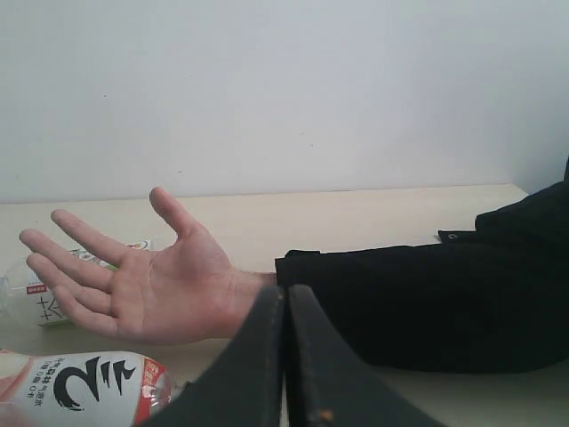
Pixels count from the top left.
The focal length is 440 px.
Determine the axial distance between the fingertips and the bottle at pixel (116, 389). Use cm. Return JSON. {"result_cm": 12.2}
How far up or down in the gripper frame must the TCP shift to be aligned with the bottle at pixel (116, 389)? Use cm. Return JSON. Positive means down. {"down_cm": 14.0}
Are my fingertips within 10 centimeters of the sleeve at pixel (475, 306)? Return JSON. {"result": false}
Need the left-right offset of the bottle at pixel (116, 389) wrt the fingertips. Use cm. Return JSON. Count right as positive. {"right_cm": -10.7}
